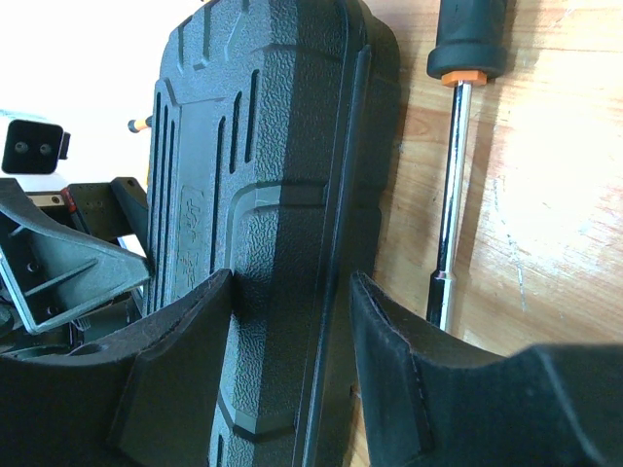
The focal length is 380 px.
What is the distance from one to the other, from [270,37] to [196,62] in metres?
0.063

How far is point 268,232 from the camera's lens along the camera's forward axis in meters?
0.131

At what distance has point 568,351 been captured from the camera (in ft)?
0.111

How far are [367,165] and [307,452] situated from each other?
0.122 metres

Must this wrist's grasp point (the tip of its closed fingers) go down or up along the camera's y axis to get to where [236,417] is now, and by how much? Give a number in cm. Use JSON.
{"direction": "down", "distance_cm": 5.3}

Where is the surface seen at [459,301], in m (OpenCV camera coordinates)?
(0.057, 0.027, 0.142)

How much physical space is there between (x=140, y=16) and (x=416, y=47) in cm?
44.5

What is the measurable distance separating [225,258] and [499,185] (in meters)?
0.103

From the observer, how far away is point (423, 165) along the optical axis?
15.4cm

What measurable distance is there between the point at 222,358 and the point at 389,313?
0.200 ft

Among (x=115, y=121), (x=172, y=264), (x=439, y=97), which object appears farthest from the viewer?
(x=115, y=121)

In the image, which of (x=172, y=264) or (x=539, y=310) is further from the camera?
(x=172, y=264)

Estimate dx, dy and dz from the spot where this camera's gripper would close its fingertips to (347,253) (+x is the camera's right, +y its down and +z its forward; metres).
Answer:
(0.021, -0.011, -0.003)

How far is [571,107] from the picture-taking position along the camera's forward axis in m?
0.113

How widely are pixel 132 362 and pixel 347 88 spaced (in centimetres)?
10.7

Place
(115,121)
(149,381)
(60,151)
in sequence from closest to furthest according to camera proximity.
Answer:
(149,381) → (60,151) → (115,121)

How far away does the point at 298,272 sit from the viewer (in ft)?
0.449

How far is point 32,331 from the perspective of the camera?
226mm

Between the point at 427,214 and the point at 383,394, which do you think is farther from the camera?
the point at 427,214

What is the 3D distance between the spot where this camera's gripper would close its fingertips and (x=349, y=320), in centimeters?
3.0

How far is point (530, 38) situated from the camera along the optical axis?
12.1cm

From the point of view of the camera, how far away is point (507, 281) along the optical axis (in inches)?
5.05

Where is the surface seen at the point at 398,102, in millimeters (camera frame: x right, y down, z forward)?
(35, -51, 149)

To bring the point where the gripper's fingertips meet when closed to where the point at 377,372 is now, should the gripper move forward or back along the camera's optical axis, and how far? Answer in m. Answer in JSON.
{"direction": "back", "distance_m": 0.053}

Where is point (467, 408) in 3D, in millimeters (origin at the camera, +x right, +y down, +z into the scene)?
(21, 23, 50)

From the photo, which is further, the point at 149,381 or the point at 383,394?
the point at 383,394

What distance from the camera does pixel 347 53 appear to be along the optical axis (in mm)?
128
